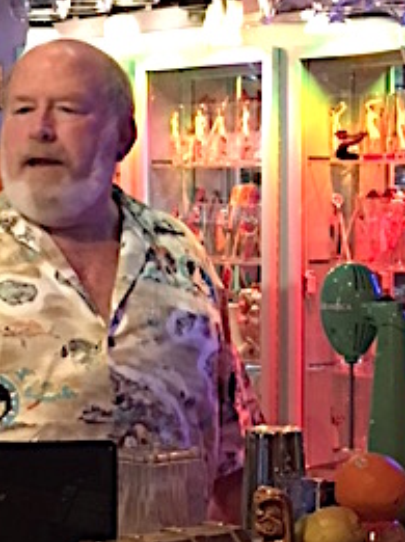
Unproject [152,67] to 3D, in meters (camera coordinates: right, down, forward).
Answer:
(-0.22, -0.88, 7.58)

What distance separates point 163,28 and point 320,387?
1.68 metres

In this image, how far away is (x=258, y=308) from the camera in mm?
7285

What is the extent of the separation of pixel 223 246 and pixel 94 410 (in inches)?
168

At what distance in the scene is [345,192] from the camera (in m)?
7.24

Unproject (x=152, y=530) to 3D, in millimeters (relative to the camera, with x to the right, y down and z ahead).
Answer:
(-79, 412, 2739)

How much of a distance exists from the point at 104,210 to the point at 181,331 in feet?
0.97

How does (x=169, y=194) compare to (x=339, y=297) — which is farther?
(x=169, y=194)

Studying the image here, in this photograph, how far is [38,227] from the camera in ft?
11.2

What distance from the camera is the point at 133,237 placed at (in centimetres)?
346

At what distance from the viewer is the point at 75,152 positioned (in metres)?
3.37

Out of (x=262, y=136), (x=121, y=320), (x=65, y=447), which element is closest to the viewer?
(x=65, y=447)

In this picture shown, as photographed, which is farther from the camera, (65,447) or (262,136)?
(262,136)

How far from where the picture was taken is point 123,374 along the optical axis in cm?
328

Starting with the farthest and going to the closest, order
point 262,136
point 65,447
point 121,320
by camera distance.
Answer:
point 262,136 → point 121,320 → point 65,447

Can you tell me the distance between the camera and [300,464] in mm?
2738

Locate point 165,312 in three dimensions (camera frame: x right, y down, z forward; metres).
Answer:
(-0.07, 0.08, 3.38)

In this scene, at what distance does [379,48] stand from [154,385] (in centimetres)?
371

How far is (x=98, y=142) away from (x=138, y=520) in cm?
93

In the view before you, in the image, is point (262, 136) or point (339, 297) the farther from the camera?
point (262, 136)

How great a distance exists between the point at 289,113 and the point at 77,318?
12.9 feet

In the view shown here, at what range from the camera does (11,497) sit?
2.55 meters

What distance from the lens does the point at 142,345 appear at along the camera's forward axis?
3.32m
